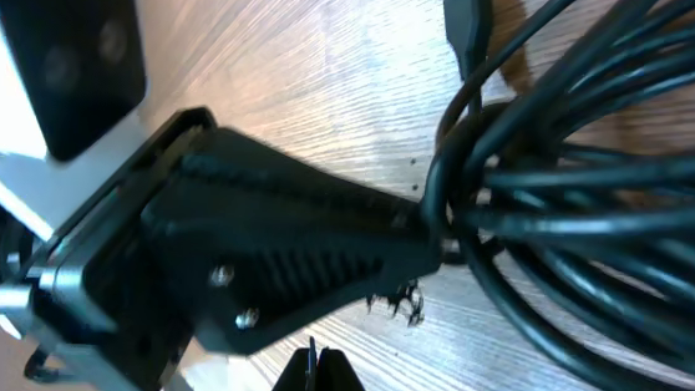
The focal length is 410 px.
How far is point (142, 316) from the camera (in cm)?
11.1
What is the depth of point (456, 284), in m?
0.210
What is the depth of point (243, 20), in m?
0.353
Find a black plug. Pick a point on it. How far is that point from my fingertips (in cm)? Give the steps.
Where the fingertips would meet: pixel (320, 367), depth ≈ 9.5 cm
Black plug: pixel (470, 45), depth ≈ 16.1 cm
Forward = object depth - fingertip depth = 16.1 - 9.5 = 6.6 cm
Right of the fingertips ≈ 6.0 cm
Down from the fingertips ≈ -10.4 cm
Straight-line distance = √(forward² + right² + down²) = √(6.6² + 6.0² + (-10.4)²) = 13.7 cm
